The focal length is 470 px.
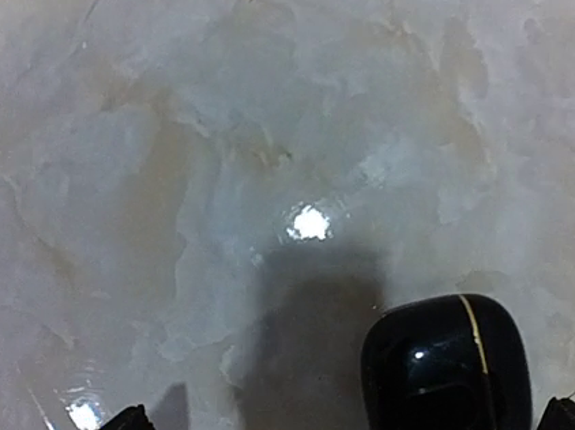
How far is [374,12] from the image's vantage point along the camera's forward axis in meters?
0.141

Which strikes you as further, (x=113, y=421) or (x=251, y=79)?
(x=251, y=79)

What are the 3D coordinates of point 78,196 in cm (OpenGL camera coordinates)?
(-6.7, 0.5, -13.9)

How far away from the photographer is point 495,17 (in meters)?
0.138

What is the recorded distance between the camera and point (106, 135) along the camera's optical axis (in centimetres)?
14.1

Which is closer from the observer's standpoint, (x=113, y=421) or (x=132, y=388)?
(x=113, y=421)

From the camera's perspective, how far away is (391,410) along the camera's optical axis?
108mm

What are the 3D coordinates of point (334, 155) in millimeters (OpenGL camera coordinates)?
(14, 17, -136)

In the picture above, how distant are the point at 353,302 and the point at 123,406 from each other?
79mm

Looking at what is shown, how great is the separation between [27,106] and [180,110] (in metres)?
0.059

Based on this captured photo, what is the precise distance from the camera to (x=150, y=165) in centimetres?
13.9

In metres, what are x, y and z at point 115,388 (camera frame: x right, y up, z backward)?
(-0.055, -0.054, -0.132)

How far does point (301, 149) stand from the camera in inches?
5.38

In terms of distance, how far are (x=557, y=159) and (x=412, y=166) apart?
0.165 ft

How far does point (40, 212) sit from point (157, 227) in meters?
0.043

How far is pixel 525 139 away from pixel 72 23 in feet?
0.529

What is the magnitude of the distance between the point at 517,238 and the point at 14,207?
164 millimetres

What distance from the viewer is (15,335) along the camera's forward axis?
0.446 feet

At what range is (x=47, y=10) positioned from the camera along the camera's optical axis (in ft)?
0.488

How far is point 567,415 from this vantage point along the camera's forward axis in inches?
3.05
